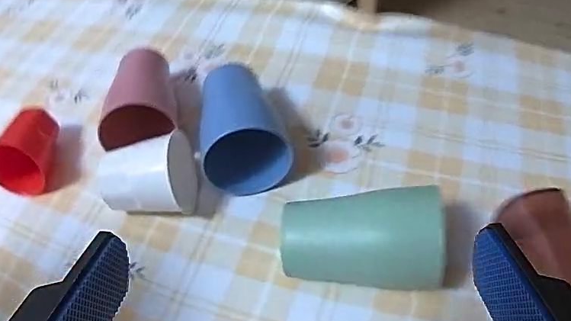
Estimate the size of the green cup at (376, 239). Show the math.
Physical size ≈ 10.5 cm
Edges: (279, 242), (444, 237)
Size in the image = √((444 − 279)² + (242 − 237)²) = 165 px
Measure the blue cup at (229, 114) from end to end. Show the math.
Physical size ≈ 11.4 cm
Edges: (212, 71), (261, 192)
Size in the image = √((261 − 212)² + (192 − 71)²) = 131 px
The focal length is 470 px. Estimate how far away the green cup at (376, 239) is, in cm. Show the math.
Distance from the camera = focal length × physical size ÷ size in the image = 470 × 10.5 ÷ 165 = 29.9 cm
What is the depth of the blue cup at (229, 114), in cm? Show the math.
Distance from the camera = focal length × physical size ÷ size in the image = 470 × 11.4 ÷ 131 = 40.9 cm
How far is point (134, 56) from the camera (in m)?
0.433
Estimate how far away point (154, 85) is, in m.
0.395
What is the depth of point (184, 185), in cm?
36.0
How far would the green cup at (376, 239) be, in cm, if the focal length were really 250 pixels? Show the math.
Distance from the camera = focal length × physical size ÷ size in the image = 250 × 10.5 ÷ 165 = 15.9 cm
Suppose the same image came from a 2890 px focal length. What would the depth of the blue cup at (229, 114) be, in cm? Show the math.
Distance from the camera = focal length × physical size ÷ size in the image = 2890 × 11.4 ÷ 131 = 251.5 cm
